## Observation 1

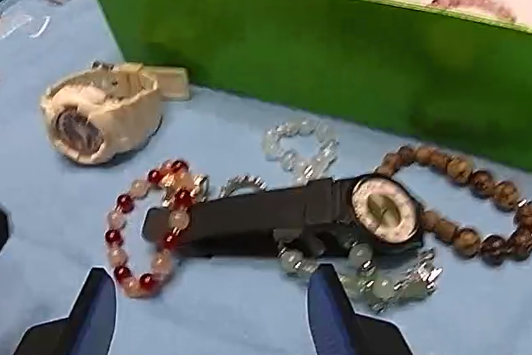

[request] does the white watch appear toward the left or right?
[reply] left
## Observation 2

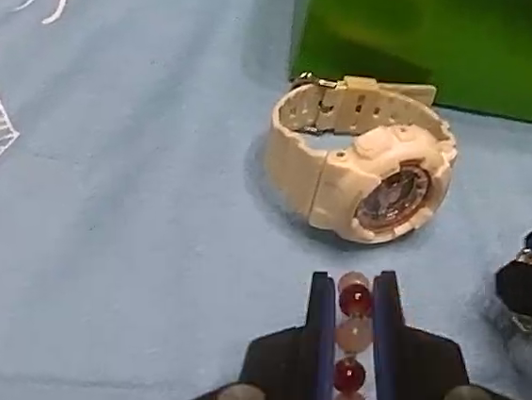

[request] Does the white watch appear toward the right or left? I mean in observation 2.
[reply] right
